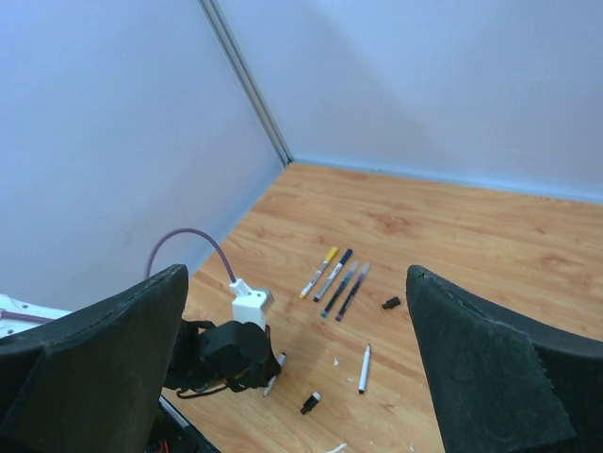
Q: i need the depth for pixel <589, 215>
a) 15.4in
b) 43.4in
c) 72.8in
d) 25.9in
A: d) 25.9in
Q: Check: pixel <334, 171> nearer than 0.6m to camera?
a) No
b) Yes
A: a) No
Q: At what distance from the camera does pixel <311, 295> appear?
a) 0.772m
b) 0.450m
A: a) 0.772m
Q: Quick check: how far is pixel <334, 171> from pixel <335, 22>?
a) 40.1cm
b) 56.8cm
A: a) 40.1cm
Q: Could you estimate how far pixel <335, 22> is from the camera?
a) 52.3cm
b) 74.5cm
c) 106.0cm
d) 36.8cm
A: b) 74.5cm
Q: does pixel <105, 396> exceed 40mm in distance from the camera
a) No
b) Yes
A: b) Yes
